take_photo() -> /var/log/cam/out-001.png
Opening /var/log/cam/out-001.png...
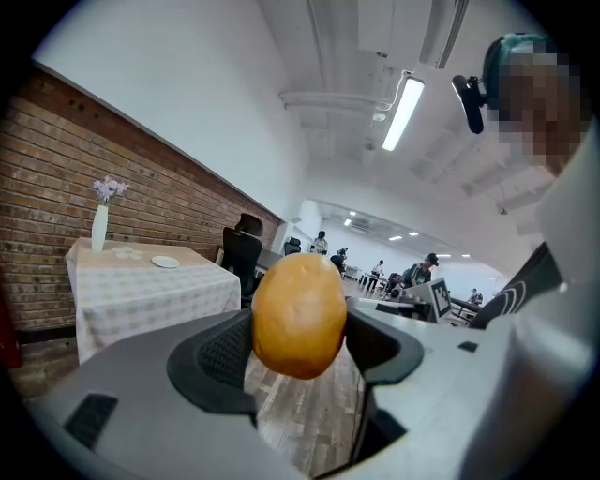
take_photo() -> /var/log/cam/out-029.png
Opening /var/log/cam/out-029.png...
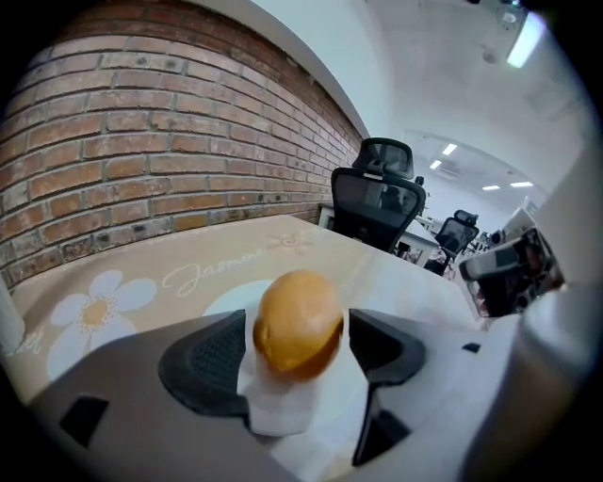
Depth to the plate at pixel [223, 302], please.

Maybe 14.0 cm.

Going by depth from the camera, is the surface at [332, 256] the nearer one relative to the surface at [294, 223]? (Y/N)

Y

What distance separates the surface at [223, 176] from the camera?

The camera is 43.1 cm from the surface at [223, 176].

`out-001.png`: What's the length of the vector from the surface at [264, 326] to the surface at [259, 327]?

roughly 0.5 cm

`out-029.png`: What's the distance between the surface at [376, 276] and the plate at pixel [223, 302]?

Just about 25.5 cm.

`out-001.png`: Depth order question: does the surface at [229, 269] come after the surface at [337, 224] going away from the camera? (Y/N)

N

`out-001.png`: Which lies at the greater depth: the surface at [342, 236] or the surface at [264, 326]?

Probably the surface at [342, 236].

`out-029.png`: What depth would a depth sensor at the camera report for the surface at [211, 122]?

I'd estimate 31.9 cm.

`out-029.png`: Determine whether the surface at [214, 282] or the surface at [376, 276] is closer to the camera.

The surface at [214, 282] is in front.

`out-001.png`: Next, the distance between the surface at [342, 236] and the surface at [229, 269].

507.4 cm or so.

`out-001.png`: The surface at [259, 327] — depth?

Depth: 7.4 cm.

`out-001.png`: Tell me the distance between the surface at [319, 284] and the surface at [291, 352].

Approximately 4.2 cm.

